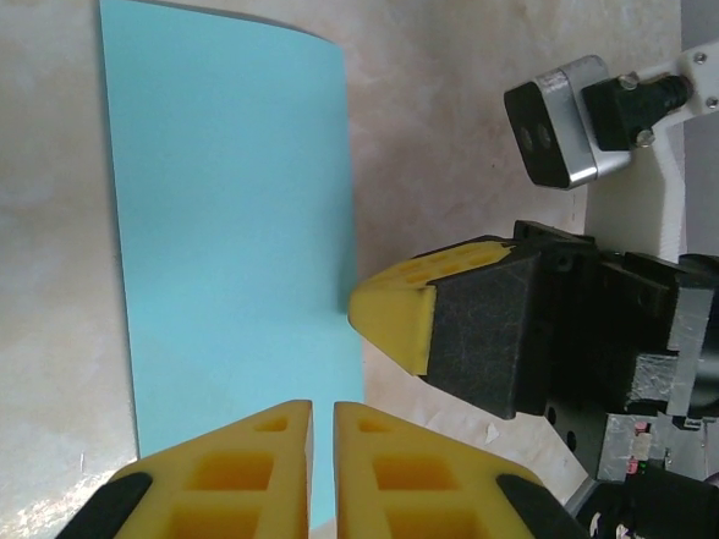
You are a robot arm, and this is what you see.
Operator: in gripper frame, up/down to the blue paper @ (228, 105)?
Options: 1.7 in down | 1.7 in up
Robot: 1.7 in up
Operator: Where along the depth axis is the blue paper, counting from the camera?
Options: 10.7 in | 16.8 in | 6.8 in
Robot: 6.8 in
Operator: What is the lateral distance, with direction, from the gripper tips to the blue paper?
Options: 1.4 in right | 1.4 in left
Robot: 1.4 in left
